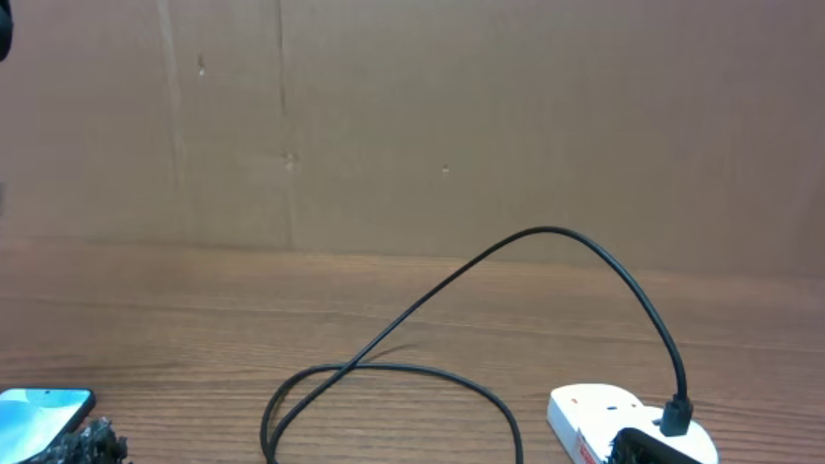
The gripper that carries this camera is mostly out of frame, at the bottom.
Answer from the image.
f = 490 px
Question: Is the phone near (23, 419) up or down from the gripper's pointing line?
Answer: down

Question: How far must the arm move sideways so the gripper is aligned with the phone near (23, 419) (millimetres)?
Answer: left: 251

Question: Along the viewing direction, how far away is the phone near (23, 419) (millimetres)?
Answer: 350

